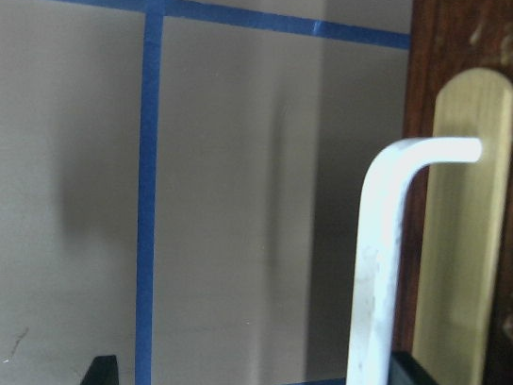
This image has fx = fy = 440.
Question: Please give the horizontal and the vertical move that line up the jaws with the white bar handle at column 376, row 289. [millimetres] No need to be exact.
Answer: right by 37; up by 35

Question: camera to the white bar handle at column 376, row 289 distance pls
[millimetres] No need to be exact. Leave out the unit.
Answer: 132

